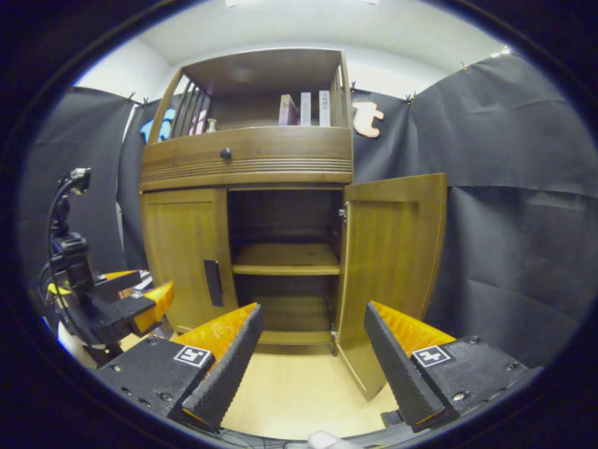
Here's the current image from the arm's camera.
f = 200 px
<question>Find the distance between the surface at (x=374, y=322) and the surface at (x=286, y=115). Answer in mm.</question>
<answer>726</answer>
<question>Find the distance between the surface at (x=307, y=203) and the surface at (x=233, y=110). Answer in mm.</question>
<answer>612</answer>
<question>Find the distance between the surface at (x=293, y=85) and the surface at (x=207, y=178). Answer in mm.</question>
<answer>622</answer>
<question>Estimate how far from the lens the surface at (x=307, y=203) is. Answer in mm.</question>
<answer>805</answer>
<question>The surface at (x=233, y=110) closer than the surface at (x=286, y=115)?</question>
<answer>Nope</answer>
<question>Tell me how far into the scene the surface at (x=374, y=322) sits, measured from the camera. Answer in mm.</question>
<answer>115</answer>
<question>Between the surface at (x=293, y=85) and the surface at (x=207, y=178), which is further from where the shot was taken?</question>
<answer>surface at (x=293, y=85)</answer>
